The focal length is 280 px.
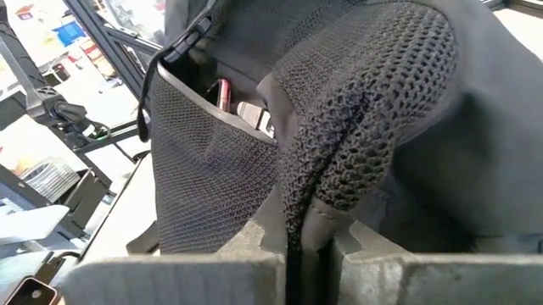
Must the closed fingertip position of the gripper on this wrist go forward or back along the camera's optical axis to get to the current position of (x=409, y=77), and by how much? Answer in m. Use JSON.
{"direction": "back", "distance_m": 0.033}

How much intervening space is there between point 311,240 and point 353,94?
0.138 ft

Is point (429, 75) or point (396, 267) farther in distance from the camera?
point (429, 75)

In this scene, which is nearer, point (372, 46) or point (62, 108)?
point (372, 46)

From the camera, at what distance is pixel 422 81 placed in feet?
0.25

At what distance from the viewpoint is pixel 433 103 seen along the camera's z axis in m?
0.08

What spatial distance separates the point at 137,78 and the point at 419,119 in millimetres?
628

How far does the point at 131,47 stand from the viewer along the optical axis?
0.56 metres

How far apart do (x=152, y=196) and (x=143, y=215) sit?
4.1 cm

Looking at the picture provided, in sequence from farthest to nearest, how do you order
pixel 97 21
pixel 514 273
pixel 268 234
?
pixel 97 21, pixel 268 234, pixel 514 273

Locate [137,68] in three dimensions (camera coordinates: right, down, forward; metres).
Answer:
(-0.286, -0.182, 0.585)

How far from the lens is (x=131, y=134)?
2.261ft

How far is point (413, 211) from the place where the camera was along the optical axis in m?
0.12

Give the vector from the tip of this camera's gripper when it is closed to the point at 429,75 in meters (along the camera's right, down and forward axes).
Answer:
(0.034, -0.040, -0.032)

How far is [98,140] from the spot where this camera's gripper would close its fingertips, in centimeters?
73.3

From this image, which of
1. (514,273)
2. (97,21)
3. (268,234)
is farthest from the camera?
(97,21)

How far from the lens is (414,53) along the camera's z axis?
0.08 m

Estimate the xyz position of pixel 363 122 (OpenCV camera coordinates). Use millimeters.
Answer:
(25, -8, 76)

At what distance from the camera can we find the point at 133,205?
45.2 centimetres

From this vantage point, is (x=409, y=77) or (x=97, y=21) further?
(x=97, y=21)

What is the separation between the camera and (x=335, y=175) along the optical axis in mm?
76

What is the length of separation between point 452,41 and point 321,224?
6.6 cm

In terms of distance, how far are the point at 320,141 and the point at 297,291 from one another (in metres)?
0.04

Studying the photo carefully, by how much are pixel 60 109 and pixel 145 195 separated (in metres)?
0.39

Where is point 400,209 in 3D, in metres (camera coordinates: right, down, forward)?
(0.055, 0.024, 0.118)

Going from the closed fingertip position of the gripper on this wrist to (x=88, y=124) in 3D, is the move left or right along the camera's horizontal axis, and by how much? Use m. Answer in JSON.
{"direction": "left", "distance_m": 0.474}

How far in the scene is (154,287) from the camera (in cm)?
3.4
